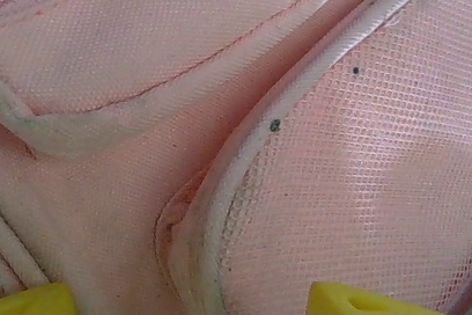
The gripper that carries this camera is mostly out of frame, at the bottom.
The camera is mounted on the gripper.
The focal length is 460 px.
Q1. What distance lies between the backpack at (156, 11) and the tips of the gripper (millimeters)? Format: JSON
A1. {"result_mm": 60}

